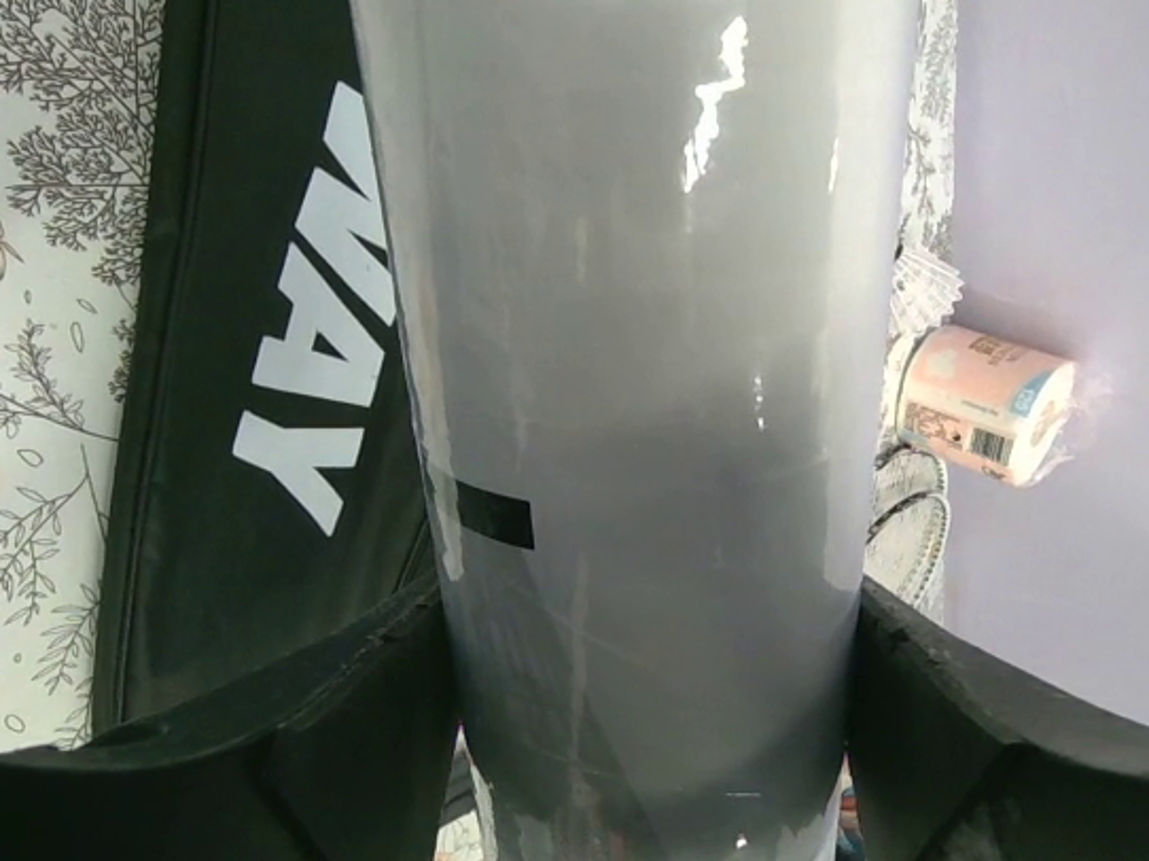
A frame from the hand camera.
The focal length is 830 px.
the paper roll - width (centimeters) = 12.9
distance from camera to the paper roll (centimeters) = 63.9
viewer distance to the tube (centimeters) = 7.3
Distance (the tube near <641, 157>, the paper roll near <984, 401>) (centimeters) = 62.2
